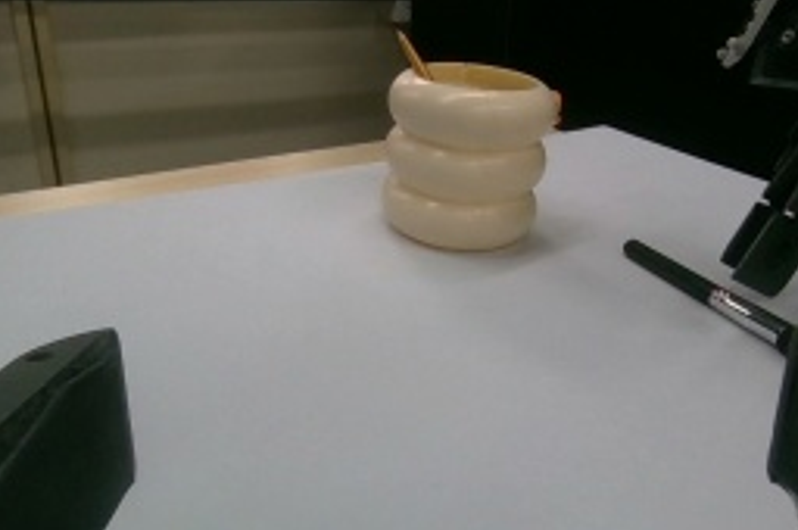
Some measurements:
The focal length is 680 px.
The cup lies at roughly 37.9 cm from the camera.
The cup has a width of 9.5 cm.
The camera is separated from the pen @ (768, 328) by 35.6 cm.
